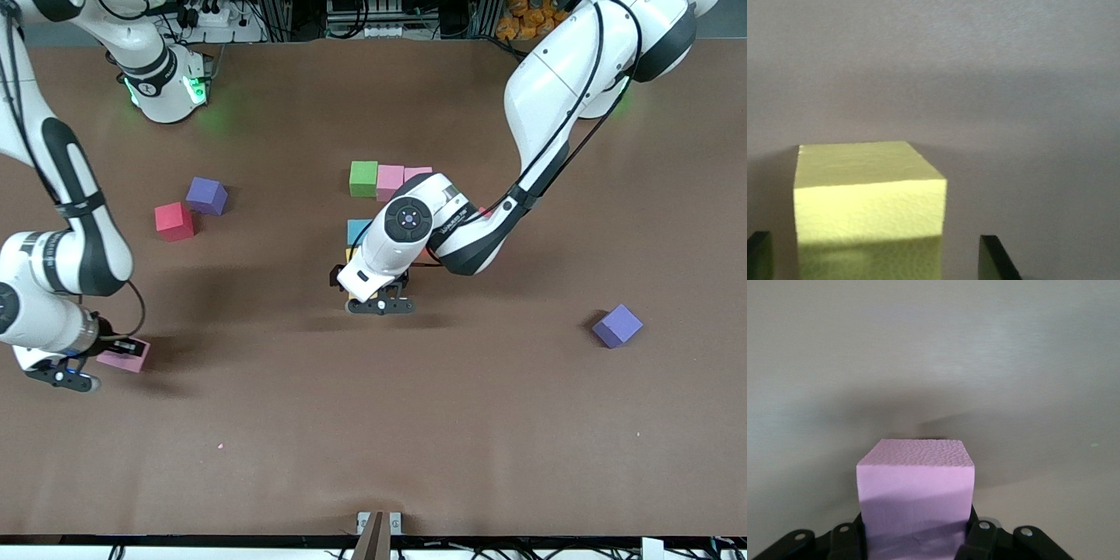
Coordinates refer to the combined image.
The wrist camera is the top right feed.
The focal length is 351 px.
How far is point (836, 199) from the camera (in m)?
0.128
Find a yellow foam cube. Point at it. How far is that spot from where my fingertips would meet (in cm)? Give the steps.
Where the fingertips would meet: at (876, 252), depth ~ 16.4 cm
Yellow foam cube: at (869, 235), depth ~ 13.3 cm
Ahead = object depth - fingertip depth = 13.3 - 16.4 = -3.1 cm
Right of the fingertips ~ -0.1 cm
Down from the fingertips ~ -1.8 cm
Total distance = sqrt(ahead**2 + right**2 + down**2) = sqrt((-3.1)**2 + (-0.1)**2 + (-1.8)**2) = 3.6 cm
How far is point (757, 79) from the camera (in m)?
0.176
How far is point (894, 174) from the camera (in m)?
0.141
